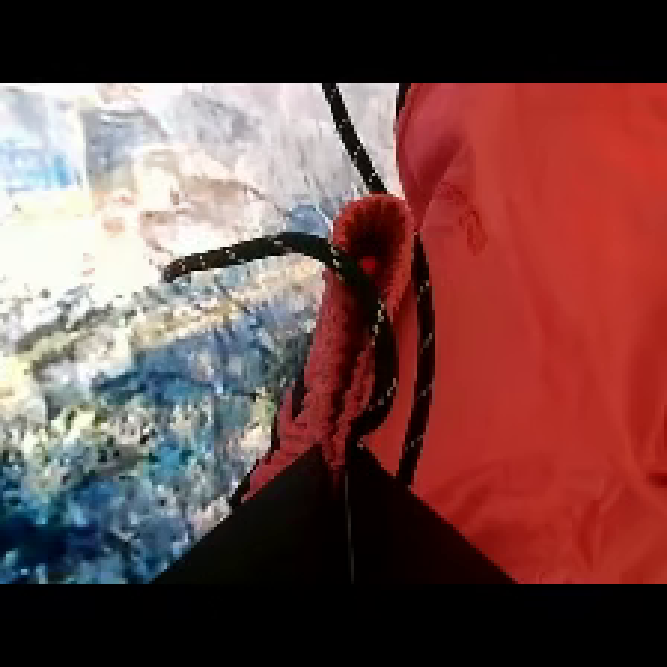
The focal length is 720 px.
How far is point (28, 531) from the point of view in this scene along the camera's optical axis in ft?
0.781

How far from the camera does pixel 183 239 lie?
0.905 ft

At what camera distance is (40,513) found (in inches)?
9.49

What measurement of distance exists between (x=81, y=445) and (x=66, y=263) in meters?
0.064

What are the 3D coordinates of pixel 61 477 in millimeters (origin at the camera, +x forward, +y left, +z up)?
(247, 87, -46)

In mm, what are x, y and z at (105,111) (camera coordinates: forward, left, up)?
(263, 76, 86)

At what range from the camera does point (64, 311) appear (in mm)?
251

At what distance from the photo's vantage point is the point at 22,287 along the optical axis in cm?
24.5

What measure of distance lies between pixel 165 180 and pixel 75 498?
0.122m

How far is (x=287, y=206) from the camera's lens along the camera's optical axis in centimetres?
30.1

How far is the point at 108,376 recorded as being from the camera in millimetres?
258

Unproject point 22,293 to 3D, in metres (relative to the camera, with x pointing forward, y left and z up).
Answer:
(0.244, 0.099, 0.018)

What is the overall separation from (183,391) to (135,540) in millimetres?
56

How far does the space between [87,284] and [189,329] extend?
41 millimetres

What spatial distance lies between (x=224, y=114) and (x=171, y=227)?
0.178 feet

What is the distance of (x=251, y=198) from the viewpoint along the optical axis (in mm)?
293

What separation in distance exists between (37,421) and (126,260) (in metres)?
0.066

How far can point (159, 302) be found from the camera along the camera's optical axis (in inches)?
10.61
